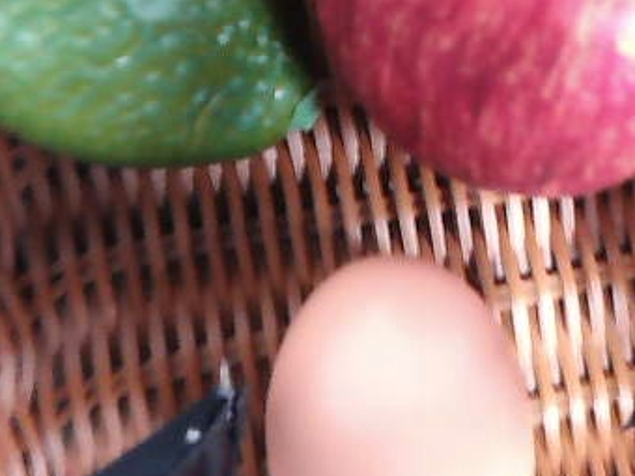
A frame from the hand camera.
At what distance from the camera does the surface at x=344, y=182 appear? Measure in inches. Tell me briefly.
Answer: From the viewpoint of this photo, the surface at x=344, y=182 is 6.6in away.
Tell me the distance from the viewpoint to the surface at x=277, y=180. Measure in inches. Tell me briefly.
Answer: The z-distance from the camera to the surface at x=277, y=180 is 6.7in.
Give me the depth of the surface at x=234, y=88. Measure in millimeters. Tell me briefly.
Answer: The z-distance from the camera to the surface at x=234, y=88 is 130mm.
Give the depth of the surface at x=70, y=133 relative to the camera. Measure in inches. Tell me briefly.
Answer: The estimated depth of the surface at x=70, y=133 from the camera is 5.0in.
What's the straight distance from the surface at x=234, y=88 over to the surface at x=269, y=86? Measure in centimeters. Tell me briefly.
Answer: From the surface at x=234, y=88 to the surface at x=269, y=86 it is 0.6cm.
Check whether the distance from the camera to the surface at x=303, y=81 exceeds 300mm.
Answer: No
